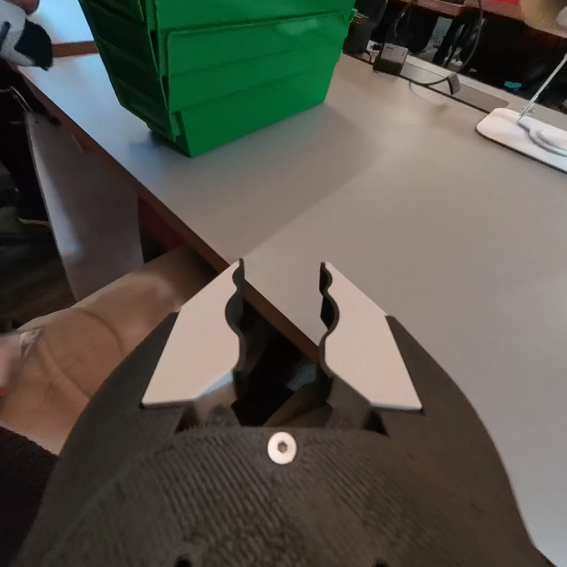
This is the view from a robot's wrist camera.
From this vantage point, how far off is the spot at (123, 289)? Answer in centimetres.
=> It's 28.4 cm away.
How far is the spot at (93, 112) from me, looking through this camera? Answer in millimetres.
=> 295 mm.
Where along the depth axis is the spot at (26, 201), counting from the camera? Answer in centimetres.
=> Close to 95.9 cm.
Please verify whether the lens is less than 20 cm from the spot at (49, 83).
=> no
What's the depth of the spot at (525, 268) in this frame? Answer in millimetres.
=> Somewhere near 232 mm.
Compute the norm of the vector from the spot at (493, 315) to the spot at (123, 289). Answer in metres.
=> They're about 0.376 m apart.
